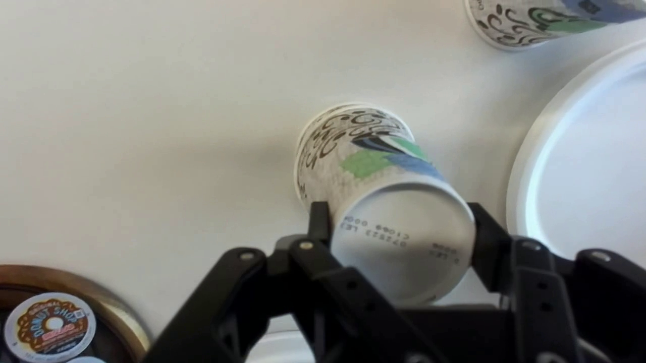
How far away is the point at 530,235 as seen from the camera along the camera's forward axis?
0.301 meters

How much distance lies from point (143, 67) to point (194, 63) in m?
0.034

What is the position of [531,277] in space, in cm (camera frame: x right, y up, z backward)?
(5.4, -2.5, -9.8)

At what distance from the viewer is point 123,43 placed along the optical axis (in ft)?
0.808

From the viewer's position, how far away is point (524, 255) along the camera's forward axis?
0.117 metres

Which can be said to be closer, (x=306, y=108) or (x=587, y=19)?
(x=587, y=19)

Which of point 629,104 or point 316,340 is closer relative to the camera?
point 316,340

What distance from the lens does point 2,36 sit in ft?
0.786

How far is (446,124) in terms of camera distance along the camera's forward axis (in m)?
0.281

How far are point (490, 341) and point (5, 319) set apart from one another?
0.942 feet

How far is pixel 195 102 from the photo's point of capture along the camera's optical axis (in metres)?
0.261

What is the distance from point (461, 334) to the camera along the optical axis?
0.285ft

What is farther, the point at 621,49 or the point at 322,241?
the point at 621,49

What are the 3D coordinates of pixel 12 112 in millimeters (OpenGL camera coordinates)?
(-215, 48, -254)

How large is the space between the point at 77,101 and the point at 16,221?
0.348 feet

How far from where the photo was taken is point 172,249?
29.3 centimetres

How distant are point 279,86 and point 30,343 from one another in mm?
229

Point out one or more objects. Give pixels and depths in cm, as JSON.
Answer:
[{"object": "plate", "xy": [596, 191], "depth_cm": 30.7}]
